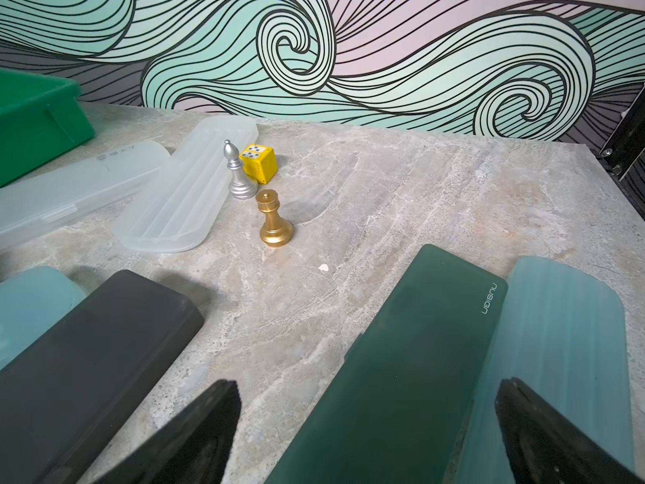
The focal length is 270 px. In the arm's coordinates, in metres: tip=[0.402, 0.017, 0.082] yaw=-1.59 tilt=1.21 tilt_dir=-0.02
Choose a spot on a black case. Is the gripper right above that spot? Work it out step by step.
Black case: at (56, 404)
Going straight down, the gripper lands at: (358, 431)
Gap right in the picture ~ -0.164 m
Gap up in the picture ~ 0.009 m
Picture right, in the arm's axes = (cos(yaw), sin(yaw)) = (cos(-1.59), sin(-1.59)) = (-0.019, -1.000)
Picture up, in the arm's axes = (-sin(yaw), cos(yaw)) = (1.000, -0.019)
Move = gap right * picture right + gap up * picture up = -0.164 * (-0.019, -1.000) + 0.009 * (1.000, -0.019) = (0.012, 0.164) m
Goal = tip + move = (0.402, 0.017) + (0.012, 0.164) = (0.414, 0.181) m
Distance to move = sqrt(0.012**2 + 0.164**2) = 0.164 m
Lined up (within 0.02 m)? 0.164 >= 0.02, so no
